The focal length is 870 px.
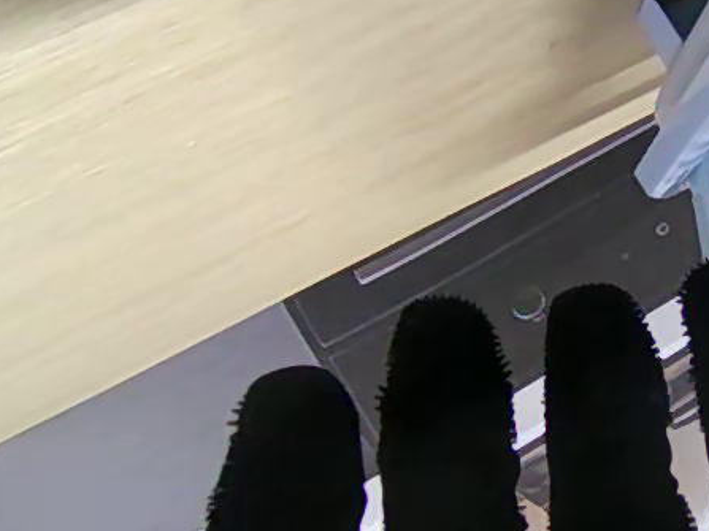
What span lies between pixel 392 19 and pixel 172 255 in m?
0.137

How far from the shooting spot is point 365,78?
0.926ft

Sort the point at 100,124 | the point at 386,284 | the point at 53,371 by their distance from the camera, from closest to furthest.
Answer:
the point at 100,124
the point at 53,371
the point at 386,284

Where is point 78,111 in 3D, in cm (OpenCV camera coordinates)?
(-6.0, -3.5, 23.1)

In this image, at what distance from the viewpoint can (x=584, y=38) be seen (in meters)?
0.337

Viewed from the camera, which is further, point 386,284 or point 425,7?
point 386,284

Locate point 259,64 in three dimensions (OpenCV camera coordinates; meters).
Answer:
(-0.022, -0.052, 0.246)

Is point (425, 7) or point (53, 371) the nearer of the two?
point (425, 7)

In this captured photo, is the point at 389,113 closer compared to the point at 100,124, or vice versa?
the point at 100,124

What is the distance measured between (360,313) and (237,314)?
0.083 meters

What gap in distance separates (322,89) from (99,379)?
0.243 metres

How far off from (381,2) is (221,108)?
0.053 m

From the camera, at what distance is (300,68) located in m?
0.259

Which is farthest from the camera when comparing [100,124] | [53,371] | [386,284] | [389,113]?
[386,284]

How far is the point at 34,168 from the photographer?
0.246 meters

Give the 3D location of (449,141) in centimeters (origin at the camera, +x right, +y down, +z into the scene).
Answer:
(4.1, -5.2, 37.5)

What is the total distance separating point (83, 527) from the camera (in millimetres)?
542

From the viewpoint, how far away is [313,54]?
255mm

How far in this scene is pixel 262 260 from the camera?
16.20 inches

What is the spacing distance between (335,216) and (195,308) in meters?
0.081

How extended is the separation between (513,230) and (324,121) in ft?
0.872

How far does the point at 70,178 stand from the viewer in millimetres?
260

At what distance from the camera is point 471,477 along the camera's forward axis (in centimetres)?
10.6
